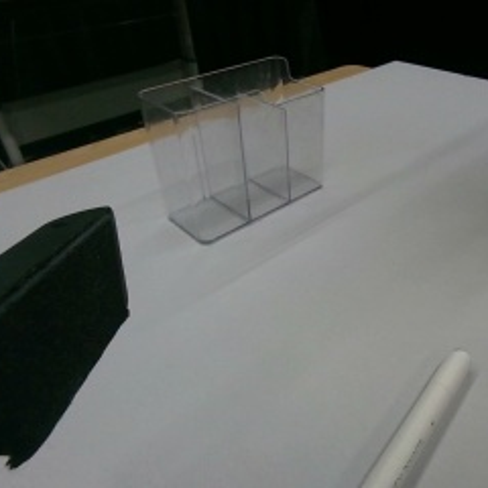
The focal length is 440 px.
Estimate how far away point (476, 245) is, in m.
0.318
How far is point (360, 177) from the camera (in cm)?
40.9
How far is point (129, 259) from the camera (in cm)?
32.4
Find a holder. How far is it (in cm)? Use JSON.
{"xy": [234, 116], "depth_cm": 29.7}
